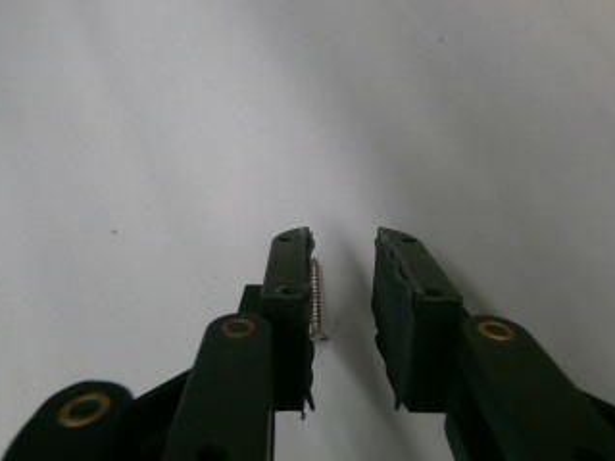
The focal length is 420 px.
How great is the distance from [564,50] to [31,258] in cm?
18.8

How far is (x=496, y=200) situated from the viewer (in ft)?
0.412

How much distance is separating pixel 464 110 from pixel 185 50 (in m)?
0.100

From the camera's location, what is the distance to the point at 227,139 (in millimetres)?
141

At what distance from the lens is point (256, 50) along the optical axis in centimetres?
14.8

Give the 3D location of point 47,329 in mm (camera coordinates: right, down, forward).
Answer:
(-83, 31, 130)

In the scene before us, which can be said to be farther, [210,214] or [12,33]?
[12,33]

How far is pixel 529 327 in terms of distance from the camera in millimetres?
115

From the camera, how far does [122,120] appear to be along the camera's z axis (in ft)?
0.483

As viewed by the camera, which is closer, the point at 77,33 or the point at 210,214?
the point at 210,214

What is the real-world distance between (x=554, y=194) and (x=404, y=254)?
0.223 ft

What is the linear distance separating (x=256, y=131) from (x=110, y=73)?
0.205ft

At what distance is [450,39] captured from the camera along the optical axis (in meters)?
0.141

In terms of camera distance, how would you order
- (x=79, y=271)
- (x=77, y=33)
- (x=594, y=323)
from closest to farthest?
(x=594, y=323), (x=79, y=271), (x=77, y=33)

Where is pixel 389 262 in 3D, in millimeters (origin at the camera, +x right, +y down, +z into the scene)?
(17, 7, 86)

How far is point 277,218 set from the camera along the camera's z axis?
0.432 ft

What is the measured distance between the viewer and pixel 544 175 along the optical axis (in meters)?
0.126
